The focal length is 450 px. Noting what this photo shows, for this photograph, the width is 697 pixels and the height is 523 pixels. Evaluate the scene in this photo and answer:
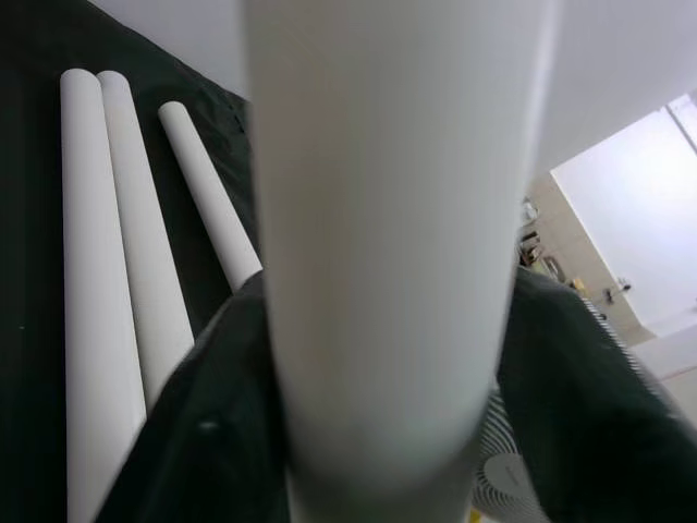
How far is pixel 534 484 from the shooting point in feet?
0.21

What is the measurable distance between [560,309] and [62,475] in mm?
219

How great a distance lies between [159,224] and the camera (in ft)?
1.00

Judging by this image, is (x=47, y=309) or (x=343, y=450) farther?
(x=47, y=309)

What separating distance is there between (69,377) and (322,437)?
0.652 feet

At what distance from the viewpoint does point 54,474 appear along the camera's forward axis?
0.19m

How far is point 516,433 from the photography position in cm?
6.6

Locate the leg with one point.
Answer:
(381, 250)

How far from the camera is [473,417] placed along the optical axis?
6.4 cm

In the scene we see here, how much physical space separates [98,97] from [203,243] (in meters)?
0.14

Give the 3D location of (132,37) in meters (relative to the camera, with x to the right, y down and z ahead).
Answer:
(-0.230, -0.230, 0.454)

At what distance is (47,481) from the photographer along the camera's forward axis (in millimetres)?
184

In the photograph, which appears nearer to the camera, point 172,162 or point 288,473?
point 288,473

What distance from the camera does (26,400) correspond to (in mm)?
194

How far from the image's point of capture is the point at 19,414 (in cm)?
18.9

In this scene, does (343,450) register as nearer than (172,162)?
Yes

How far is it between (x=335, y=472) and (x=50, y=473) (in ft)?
0.61

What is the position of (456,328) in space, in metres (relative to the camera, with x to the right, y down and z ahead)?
(0.013, 0.009, 0.056)
